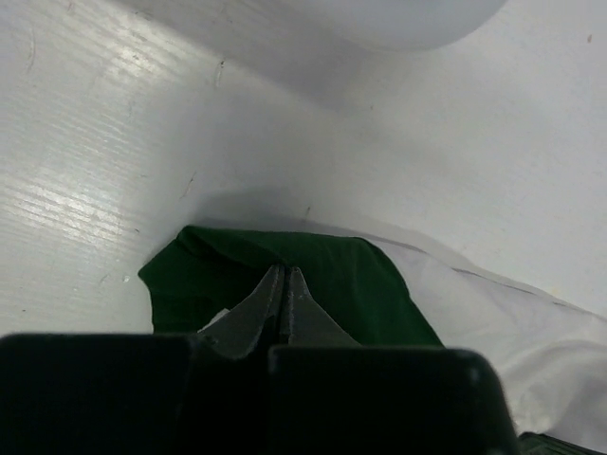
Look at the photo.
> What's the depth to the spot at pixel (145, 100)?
169 millimetres
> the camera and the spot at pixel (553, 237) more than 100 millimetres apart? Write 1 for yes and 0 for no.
1
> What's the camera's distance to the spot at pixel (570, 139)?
248 millimetres
